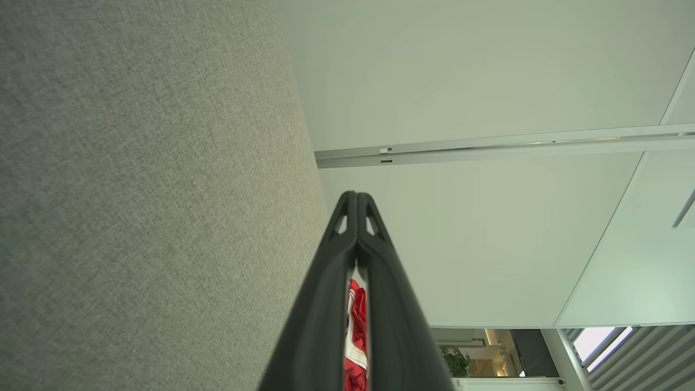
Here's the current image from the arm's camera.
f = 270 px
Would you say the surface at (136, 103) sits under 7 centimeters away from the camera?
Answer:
No.
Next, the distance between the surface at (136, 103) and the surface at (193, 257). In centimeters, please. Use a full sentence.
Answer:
The segment joining the surface at (136, 103) and the surface at (193, 257) has a length of 9.4 centimeters.
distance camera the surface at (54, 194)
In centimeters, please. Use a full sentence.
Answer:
The z-distance from the camera to the surface at (54, 194) is 9.9 centimeters.
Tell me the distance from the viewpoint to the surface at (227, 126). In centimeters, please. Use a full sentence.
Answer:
The z-distance from the camera to the surface at (227, 126) is 20.6 centimeters.
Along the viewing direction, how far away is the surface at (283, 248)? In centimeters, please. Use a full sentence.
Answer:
Measured from the camera, the surface at (283, 248) is 28.7 centimeters away.
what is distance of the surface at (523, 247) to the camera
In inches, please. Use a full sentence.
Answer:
From the viewpoint of this photo, the surface at (523, 247) is 35.2 inches away.
